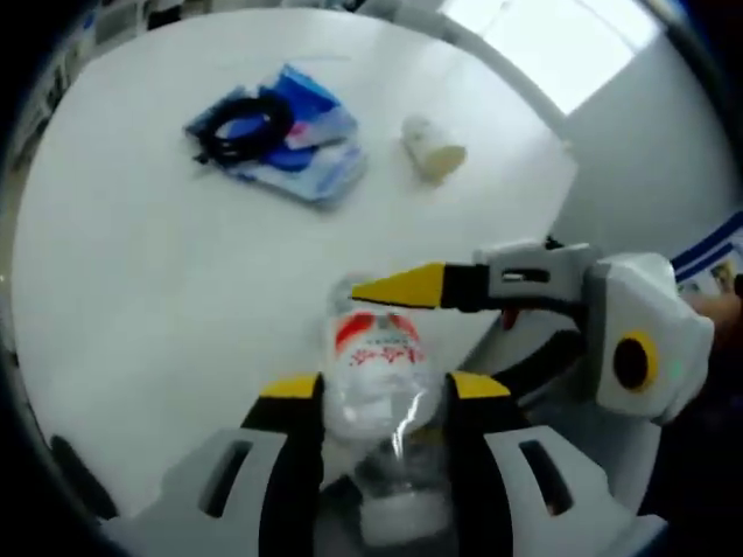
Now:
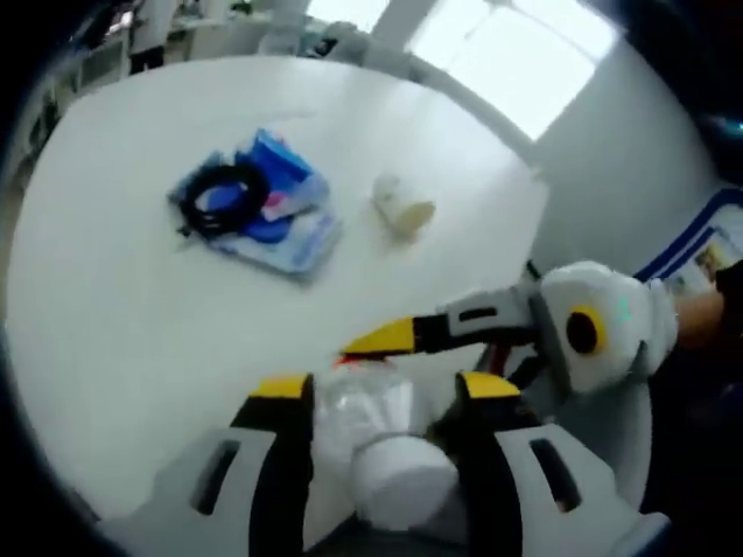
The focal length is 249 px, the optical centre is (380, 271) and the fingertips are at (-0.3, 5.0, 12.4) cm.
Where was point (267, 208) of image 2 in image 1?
[291, 137]
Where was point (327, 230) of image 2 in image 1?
[353, 161]
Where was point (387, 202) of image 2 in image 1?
[417, 142]
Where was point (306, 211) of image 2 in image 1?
[331, 143]
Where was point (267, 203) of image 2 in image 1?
[291, 132]
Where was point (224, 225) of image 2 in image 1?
[243, 153]
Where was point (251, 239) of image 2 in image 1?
[272, 167]
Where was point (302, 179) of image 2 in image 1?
[329, 109]
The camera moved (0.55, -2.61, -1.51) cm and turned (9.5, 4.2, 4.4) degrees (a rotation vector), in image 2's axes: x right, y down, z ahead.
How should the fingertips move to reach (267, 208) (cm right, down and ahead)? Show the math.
Match in image 1: (291, 137)
Lens distortion: too large to triangulate
Estimated depth: about 25.4 cm
Right of the camera: about -12.8 cm
Down from the camera: about -7.2 cm
Offset = (right, down, depth) - fingertips = (-12.8, -7.2, 25.4) - (-0.3, 5.0, 12.4) = (-12.5, -12.2, 13.0) cm
Would the fingertips close on that exact spot? no
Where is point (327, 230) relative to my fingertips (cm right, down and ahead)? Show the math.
Match in image 1: (353, 161)
Lens distortion: too large to triangulate
Estimated depth: about 28.5 cm
Right of the camera: about -6.3 cm
Down from the camera: about -4.9 cm
Offset = (right, down, depth) - fingertips = (-6.3, -4.9, 28.5) - (-0.3, 5.0, 12.4) = (-6.0, -9.9, 16.1) cm
Would the fingertips close on that exact spot? no
